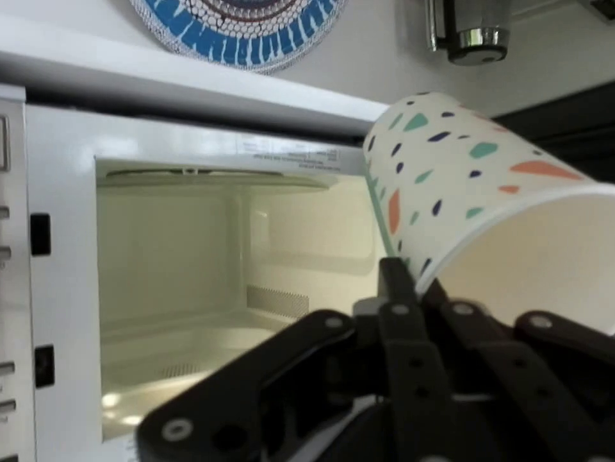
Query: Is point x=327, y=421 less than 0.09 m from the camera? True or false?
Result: False.
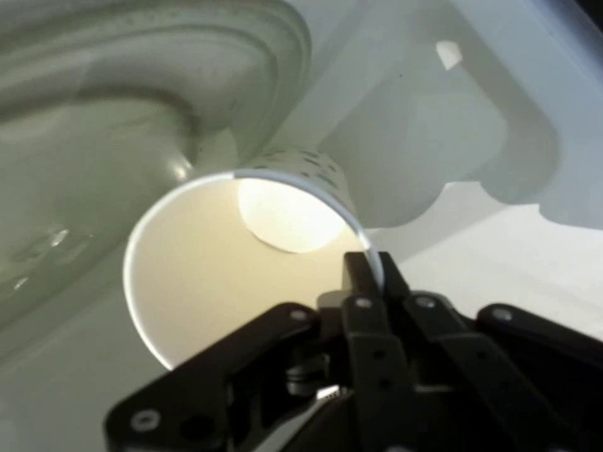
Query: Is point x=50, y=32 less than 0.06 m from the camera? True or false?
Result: False.
